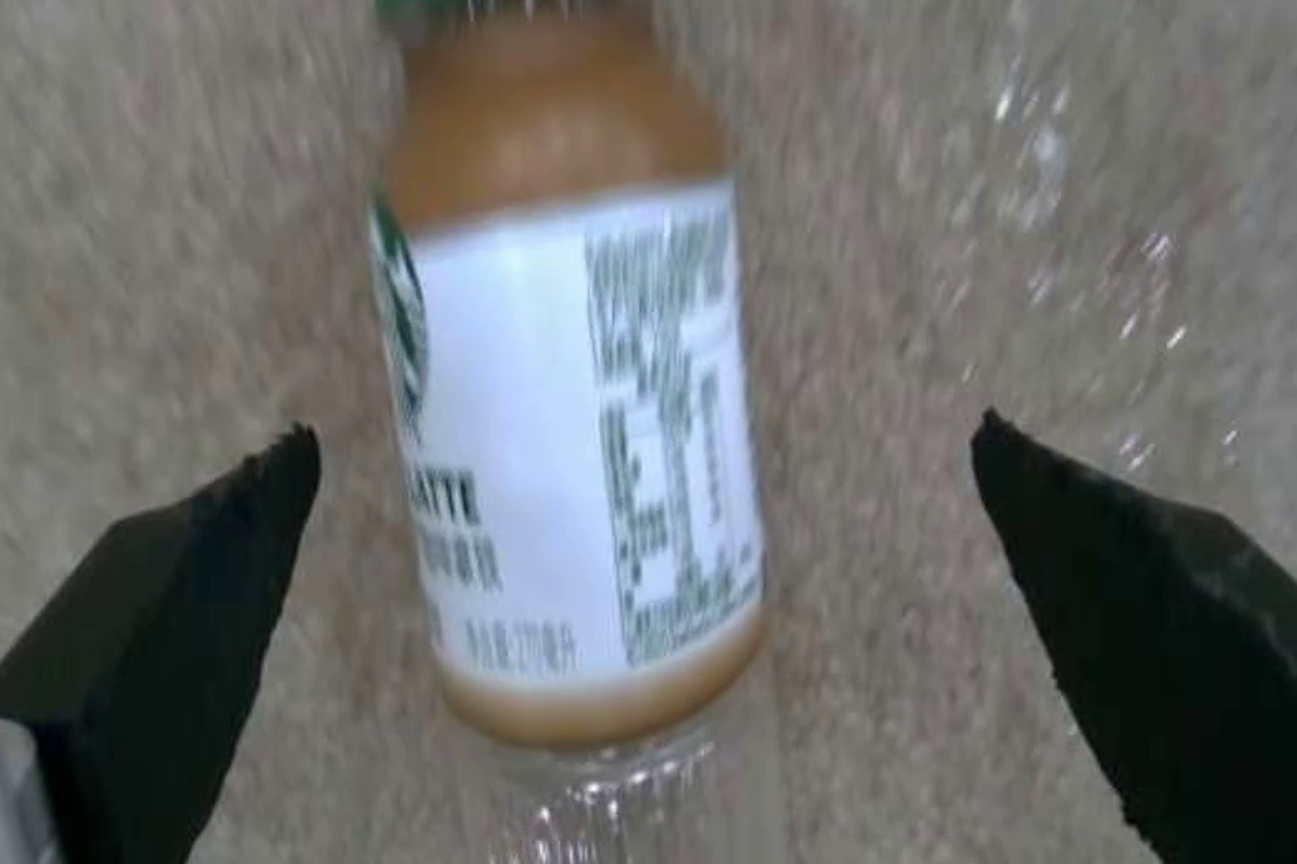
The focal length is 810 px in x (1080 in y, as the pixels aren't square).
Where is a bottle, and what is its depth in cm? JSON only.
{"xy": [554, 240], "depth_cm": 9.9}
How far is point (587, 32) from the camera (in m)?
0.103
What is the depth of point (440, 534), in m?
0.111
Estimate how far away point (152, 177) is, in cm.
13.5
